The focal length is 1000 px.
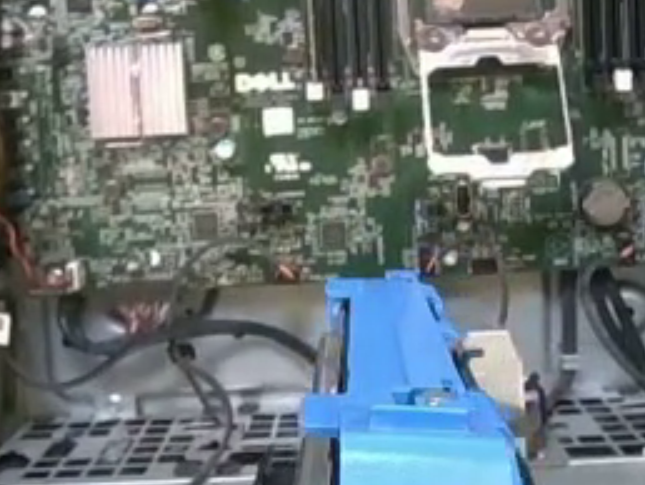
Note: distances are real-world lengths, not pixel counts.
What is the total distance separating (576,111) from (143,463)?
0.810 feet

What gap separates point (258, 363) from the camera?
477 millimetres

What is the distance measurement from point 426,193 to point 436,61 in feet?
0.199

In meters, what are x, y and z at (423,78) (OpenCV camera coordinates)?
(0.044, -0.072, 0.433)

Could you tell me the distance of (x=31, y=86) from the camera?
451 mm

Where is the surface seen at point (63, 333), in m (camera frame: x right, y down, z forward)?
(-0.122, 0.043, 0.468)

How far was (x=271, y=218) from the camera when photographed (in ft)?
1.497

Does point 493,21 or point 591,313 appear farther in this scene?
point 591,313

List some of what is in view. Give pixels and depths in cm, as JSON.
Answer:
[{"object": "blue bracket", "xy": [418, 473], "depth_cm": 10.9}]

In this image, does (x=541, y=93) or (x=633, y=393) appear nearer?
(x=541, y=93)

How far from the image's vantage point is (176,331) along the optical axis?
0.461m

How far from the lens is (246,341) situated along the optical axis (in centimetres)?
47.4

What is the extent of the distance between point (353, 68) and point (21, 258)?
0.564ft

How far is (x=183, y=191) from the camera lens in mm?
456

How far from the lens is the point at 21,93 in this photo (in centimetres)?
45.1

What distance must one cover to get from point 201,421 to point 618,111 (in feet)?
0.787

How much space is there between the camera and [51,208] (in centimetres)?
45.7

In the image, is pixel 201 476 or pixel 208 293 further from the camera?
pixel 208 293
